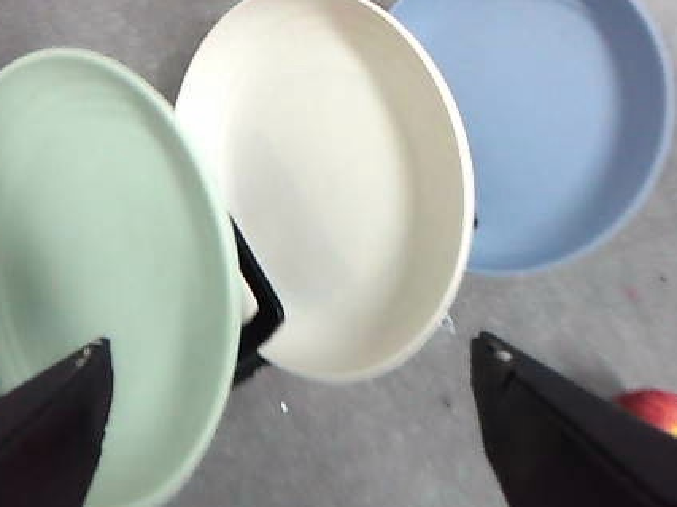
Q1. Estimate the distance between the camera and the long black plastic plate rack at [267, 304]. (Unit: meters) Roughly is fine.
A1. 0.37

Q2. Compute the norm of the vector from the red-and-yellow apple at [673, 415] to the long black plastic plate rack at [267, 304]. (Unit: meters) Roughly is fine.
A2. 0.25

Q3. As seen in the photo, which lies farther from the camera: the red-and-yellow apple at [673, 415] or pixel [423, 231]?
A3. red-and-yellow apple at [673, 415]

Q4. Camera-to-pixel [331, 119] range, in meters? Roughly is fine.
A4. 0.37

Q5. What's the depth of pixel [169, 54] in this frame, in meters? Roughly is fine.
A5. 0.52

